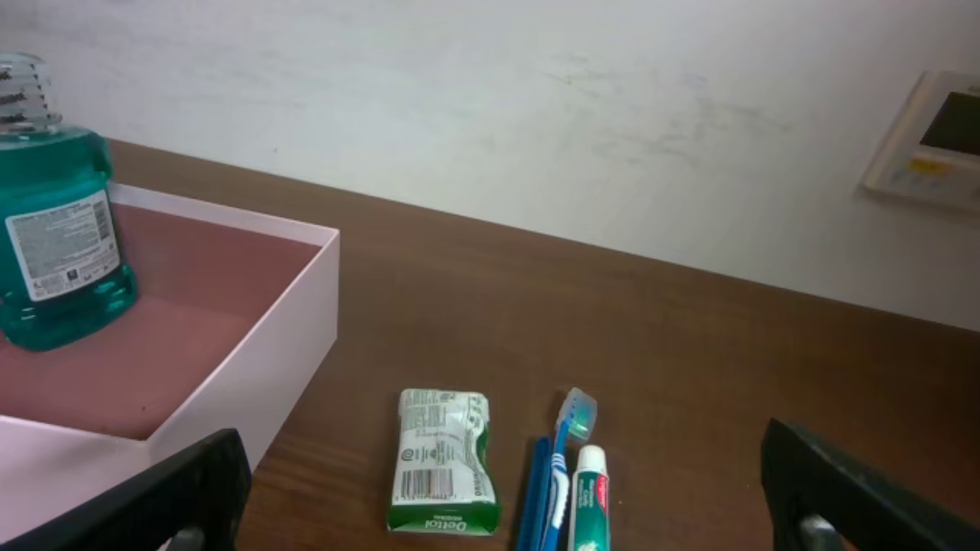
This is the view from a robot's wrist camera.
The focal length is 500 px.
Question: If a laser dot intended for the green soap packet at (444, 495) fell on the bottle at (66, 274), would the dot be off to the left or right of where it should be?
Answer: left

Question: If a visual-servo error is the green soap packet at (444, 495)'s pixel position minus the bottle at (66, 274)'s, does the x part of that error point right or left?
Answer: right

